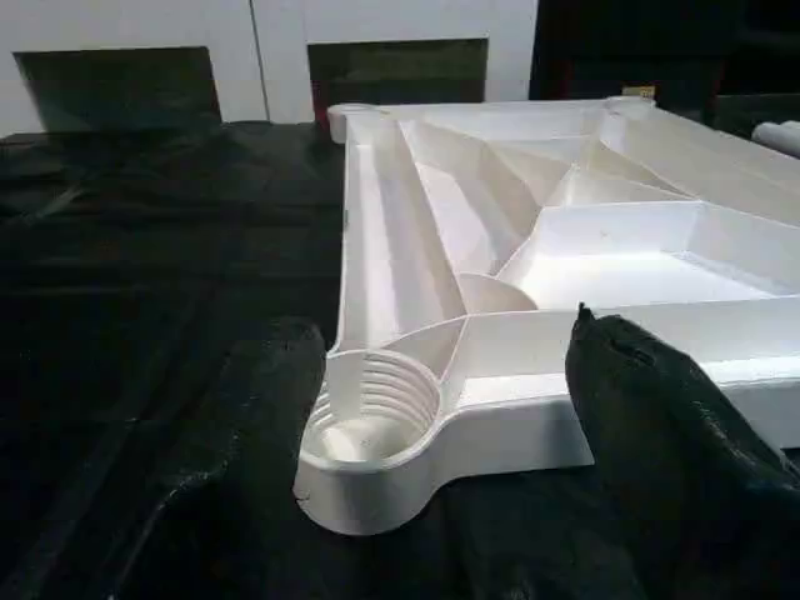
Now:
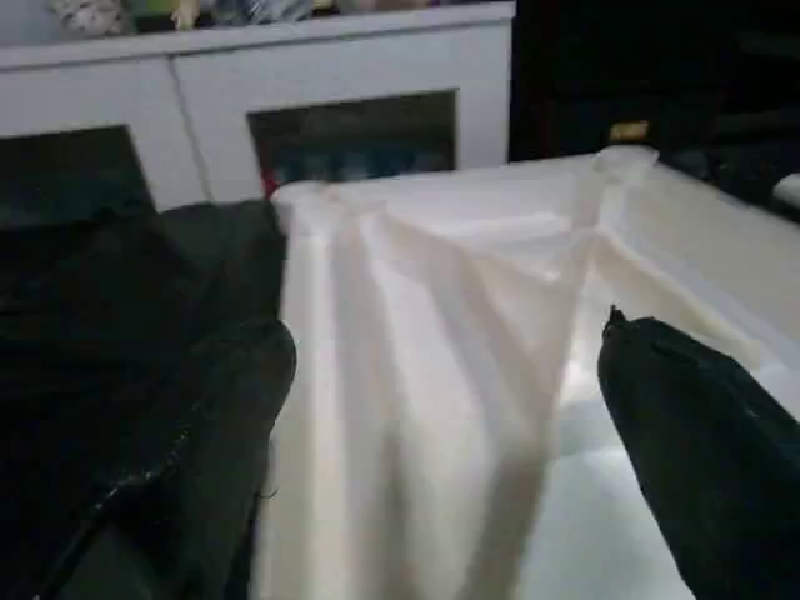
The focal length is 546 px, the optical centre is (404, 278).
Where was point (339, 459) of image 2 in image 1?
[388, 251]
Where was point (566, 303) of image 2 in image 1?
[566, 172]
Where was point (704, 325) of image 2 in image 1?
[667, 185]
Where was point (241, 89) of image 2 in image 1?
[305, 22]
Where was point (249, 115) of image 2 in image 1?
[309, 46]
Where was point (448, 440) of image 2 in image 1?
[468, 249]
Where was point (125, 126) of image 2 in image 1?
[204, 48]
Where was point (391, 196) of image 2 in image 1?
[430, 113]
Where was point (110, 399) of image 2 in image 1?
[210, 221]
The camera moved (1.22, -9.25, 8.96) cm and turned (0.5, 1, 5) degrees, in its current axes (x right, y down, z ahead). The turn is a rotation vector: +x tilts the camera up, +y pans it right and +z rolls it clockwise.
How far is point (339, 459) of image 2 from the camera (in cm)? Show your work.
Match in image 1: (388, 251)
Lens distortion: small
Without the rotation = (388, 251) rotated by (-0.5, -1, -5) degrees = (376, 258)
Disparity in y = 258 - 459 = -201 px
Pixels from centre = 258 - 278 = -20 px
Depth = (focal length * move down - pixels from centre * move ahead) / disparity = (546 * (-9.25) - (-20) * 8.96) / (-201) = (-5050.5 - (-179.2)) / (-201) = -4871.3 / (-201) = 24.2 cm
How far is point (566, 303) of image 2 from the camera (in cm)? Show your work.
Match in image 1: (566, 172)
Lens distortion: small
Without the rotation = (566, 172) rotated by (-0.5, -1, -5) degrees = (546, 164)
Disparity in y = 164 - 303 = -139 px
Pixels from centre = 164 - 278 = -114 px
Depth = (focal length * move down - pixels from centre * move ahead) / disparity = (546 * (-9.25) - (-114) * 8.96) / (-139) = (-5050.5 - (-1021.44)) / (-139) = -4029.06 / (-139) = 29.0 cm
